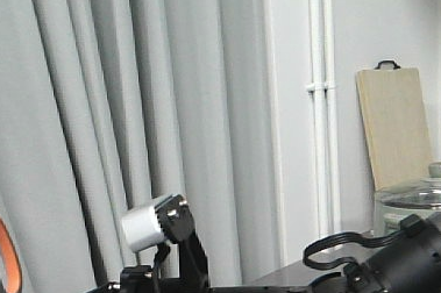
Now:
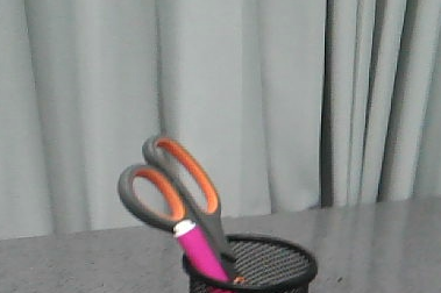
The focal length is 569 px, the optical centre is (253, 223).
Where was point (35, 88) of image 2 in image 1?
out of view
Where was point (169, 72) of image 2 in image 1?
out of view
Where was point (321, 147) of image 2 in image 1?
[99, 282]
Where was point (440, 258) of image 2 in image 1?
out of view
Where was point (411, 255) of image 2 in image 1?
out of view
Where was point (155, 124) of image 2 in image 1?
out of view
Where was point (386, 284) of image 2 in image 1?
out of view
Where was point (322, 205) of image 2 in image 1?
out of view
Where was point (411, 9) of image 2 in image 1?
[151, 144]
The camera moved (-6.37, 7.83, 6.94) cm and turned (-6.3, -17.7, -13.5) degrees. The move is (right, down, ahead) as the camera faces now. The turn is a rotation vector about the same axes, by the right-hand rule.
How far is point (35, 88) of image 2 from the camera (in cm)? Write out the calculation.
Match in image 1: out of view, so can't triangulate
Estimated depth ≈ 58.8 cm
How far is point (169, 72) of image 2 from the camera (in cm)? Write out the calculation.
Match in image 1: out of view, so can't triangulate
Estimated depth ≈ 67.4 cm
